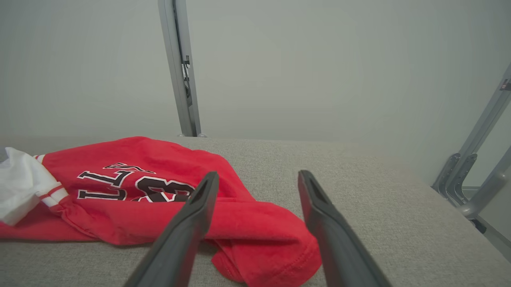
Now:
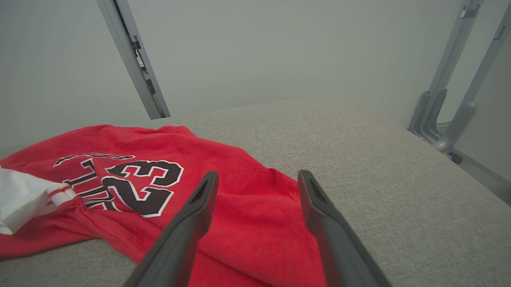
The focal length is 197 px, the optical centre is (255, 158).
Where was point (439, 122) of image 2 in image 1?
[465, 185]
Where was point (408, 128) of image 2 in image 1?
[432, 186]
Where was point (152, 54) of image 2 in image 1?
[197, 73]
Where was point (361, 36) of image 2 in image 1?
[399, 91]
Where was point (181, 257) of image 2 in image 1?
on the gripper
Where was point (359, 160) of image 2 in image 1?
[401, 226]
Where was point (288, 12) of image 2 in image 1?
[333, 58]
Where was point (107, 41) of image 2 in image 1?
[160, 55]
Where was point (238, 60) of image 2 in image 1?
[276, 93]
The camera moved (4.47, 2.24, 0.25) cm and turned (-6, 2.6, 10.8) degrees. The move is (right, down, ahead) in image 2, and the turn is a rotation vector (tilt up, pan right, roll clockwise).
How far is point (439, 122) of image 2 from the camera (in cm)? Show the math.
Match in image 1: (465, 185)
Lens distortion: too large to triangulate
Depth by eye ~ 76.9 cm
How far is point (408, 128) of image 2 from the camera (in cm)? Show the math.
Match in image 1: (432, 186)
Lens distortion: small
With the camera's turn undone = (432, 186) rotated by (6, -2.6, -10.8) degrees = (417, 133)
Disparity in x = 417 - 408 = 9 px, too small to triangulate
Depth by eye ~ 79.3 cm
